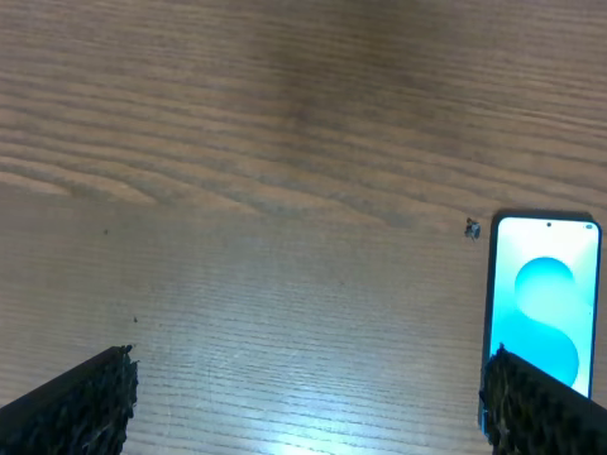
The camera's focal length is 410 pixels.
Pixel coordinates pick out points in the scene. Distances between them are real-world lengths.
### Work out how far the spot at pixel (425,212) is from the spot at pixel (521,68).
12.5 cm

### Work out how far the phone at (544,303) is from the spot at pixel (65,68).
37.1 cm

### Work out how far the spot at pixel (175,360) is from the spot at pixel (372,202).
17.7 cm

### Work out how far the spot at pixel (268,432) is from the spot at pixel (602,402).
24.1 cm

